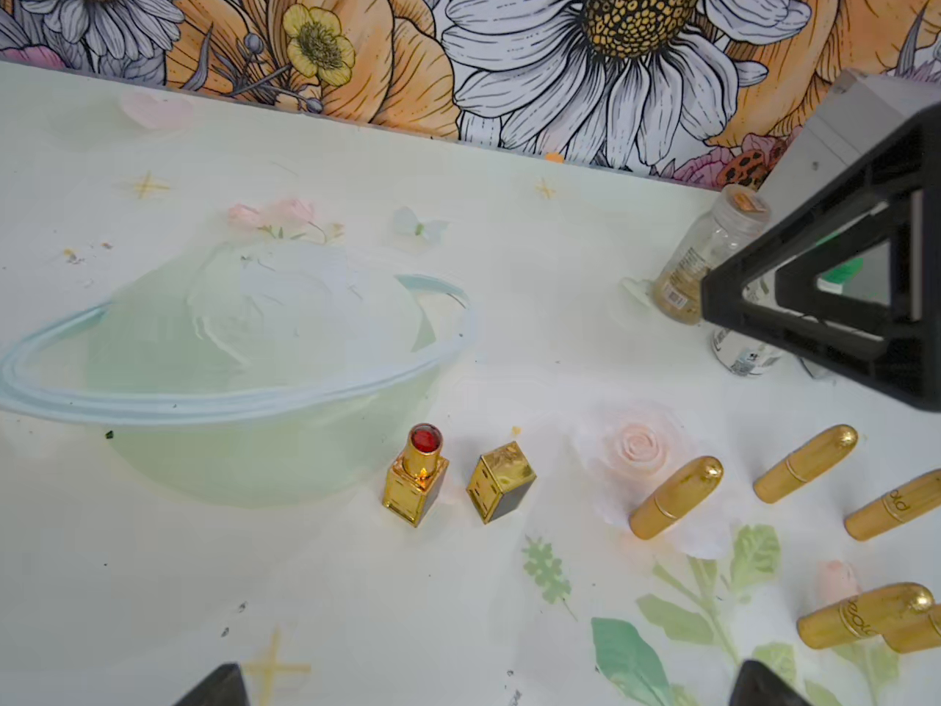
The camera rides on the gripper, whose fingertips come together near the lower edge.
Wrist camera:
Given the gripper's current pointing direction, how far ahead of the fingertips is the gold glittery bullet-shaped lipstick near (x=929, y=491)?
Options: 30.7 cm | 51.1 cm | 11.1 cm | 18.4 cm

18.4 cm

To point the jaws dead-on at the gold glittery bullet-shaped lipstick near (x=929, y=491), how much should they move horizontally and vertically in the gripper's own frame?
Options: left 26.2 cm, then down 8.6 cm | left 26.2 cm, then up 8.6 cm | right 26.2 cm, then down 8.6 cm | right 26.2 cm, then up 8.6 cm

right 26.2 cm, then down 8.6 cm

